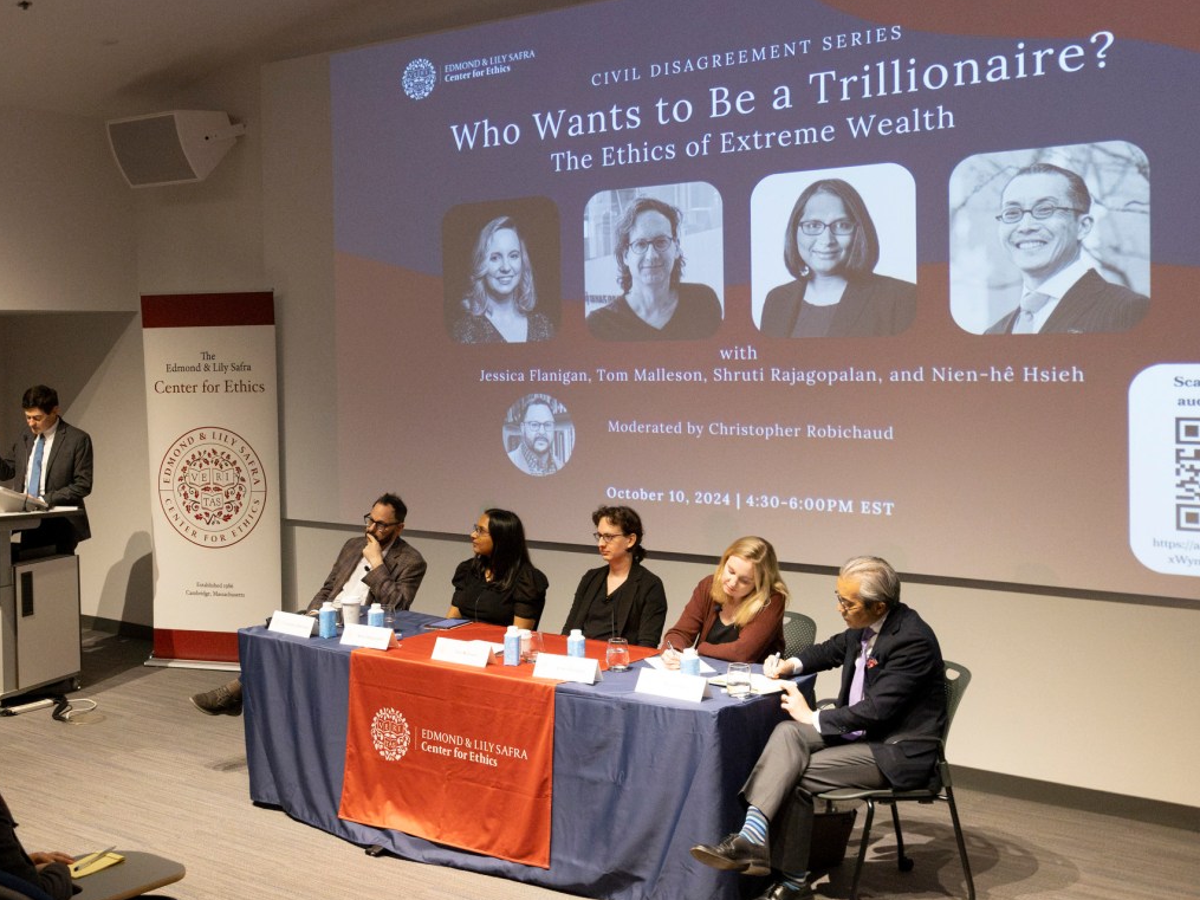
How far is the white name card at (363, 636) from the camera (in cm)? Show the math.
Edge pixels: (341, 633), (393, 639)
Physical size ≈ 18.1 cm
Size in the image = √((393 - 341)² + (639 - 633)²) = 52 px
Focal length ≈ 1320 px
Depth = focal length × physical size / size in the image = 1320 × 18.1 / 52 = 459.5 cm
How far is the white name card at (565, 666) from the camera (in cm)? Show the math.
Edge pixels: (533, 666), (600, 673)
Physical size ≈ 20.6 cm
Size in the image = √((600 - 533)² + (673 - 666)²) = 67 px
Depth = focal length × physical size / size in the image = 1320 × 20.6 / 67 = 405.9 cm
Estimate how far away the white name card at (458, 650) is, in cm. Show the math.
Edge pixels: (433, 647), (490, 656)
Physical size ≈ 18.9 cm
Size in the image = √((490 - 433)² + (656 - 647)²) = 58 px
Depth = focal length × physical size / size in the image = 1320 × 18.9 / 58 = 430.1 cm
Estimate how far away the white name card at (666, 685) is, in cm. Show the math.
Edge pixels: (637, 678), (706, 690)
Physical size ≈ 20.7 cm
Size in the image = √((706 - 637)² + (690 - 678)²) = 70 px
Depth = focal length × physical size / size in the image = 1320 × 20.7 / 70 = 390.3 cm
